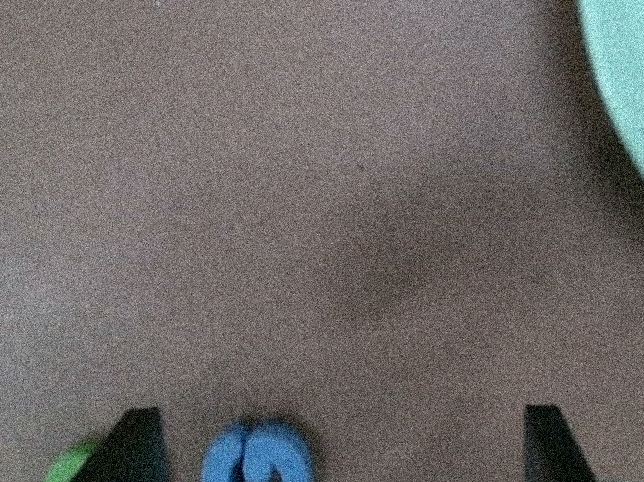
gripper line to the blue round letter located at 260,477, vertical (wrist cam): Down 33 millimetres
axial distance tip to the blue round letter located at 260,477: 35 millimetres
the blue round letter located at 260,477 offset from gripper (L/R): Left 26 millimetres
